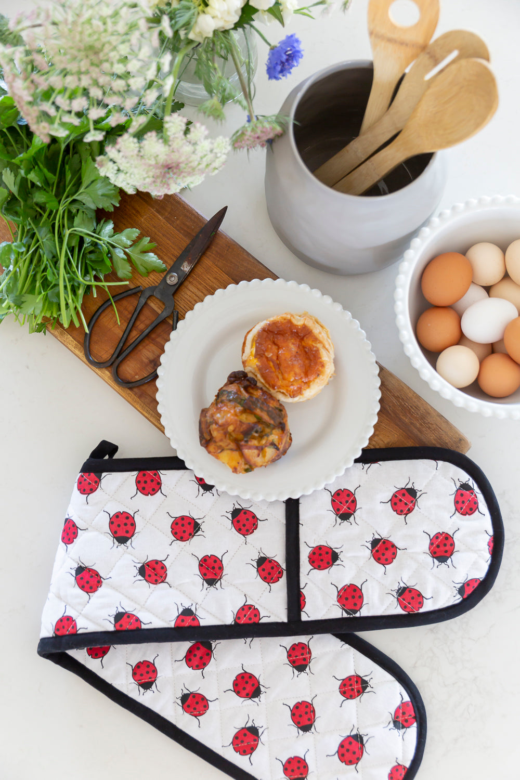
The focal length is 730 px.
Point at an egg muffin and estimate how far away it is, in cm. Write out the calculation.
Location: (244, 425)
Edges: (228, 377), (261, 466)
Apparent size = √((261 − 228)² + (466 − 377)²) = 95 px
True size ≈ 7.9 cm
Distance = focal length × true size ÷ apparent size = 730 × 7.9 ÷ 95 = 60.7 cm
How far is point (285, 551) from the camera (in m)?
0.667
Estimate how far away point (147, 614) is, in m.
0.657
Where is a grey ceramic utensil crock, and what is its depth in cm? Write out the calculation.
Location: (327, 208)
Edges: (307, 79), (373, 271)
Apparent size = √((373 − 307)² + (271 − 79)²) = 203 px
True size ≈ 16.1 cm
Distance = focal length × true size ÷ apparent size = 730 × 16.1 ÷ 203 = 57.9 cm
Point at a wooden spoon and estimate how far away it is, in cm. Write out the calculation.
Location: (404, 101)
Edges: (324, 182), (471, 33)
Apparent size = √((471 − 324)² + (182 − 33)²) = 209 px
True size ≈ 15.2 cm
Distance = focal length × true size ÷ apparent size = 730 × 15.2 ÷ 209 = 53.1 cm
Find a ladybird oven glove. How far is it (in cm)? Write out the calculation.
Location: (268, 552)
Edges: (53, 571), (502, 533)
Apparent size = √((502 − 53)² + (571 − 533)²) = 451 px
True size ≈ 41.5 cm
Distance = focal length × true size ÷ apparent size = 730 × 41.5 ÷ 451 = 67.2 cm
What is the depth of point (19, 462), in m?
0.706
